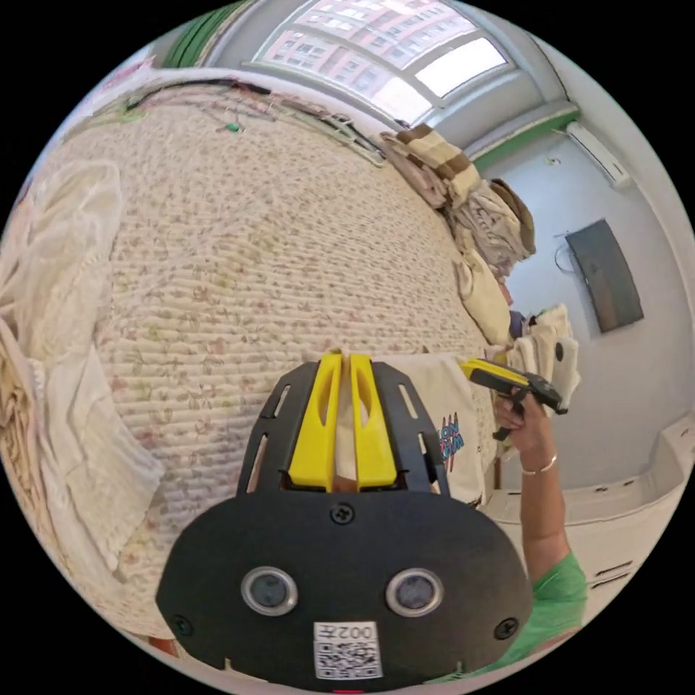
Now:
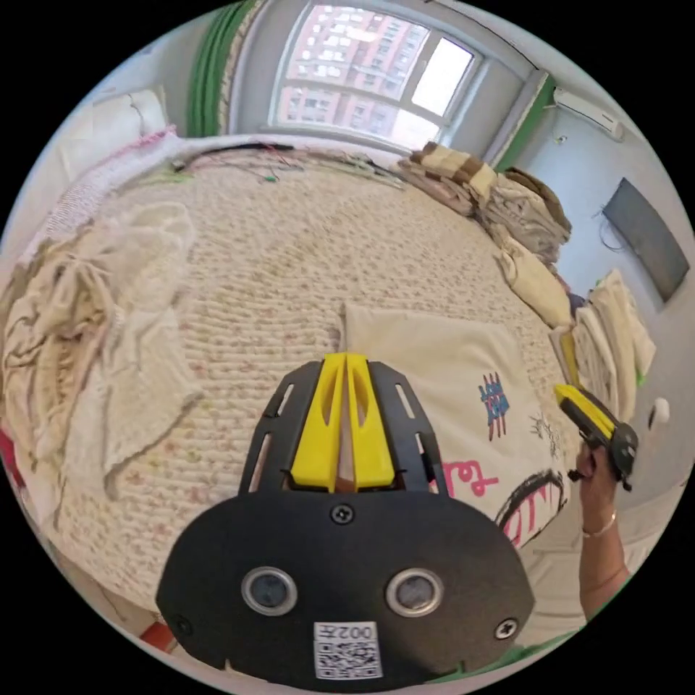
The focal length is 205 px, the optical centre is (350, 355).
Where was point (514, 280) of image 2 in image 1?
[468, 296]
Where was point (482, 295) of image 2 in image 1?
[437, 311]
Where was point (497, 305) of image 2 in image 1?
[448, 323]
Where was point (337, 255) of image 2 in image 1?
[300, 257]
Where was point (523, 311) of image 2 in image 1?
[469, 329]
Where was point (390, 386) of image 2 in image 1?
moved
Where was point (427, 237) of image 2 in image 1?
[397, 235]
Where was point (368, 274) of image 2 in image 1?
[334, 289]
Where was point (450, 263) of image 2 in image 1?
[415, 273]
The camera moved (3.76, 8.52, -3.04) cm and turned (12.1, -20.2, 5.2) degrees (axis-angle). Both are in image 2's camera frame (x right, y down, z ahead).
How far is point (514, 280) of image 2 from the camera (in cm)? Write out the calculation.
Match in image 1: (468, 296)
Lens distortion: too large to triangulate
Estimated depth ≈ 39.2 cm
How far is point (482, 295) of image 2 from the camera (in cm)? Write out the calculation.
Match in image 1: (437, 311)
Lens distortion: too large to triangulate
Estimated depth ≈ 34.5 cm
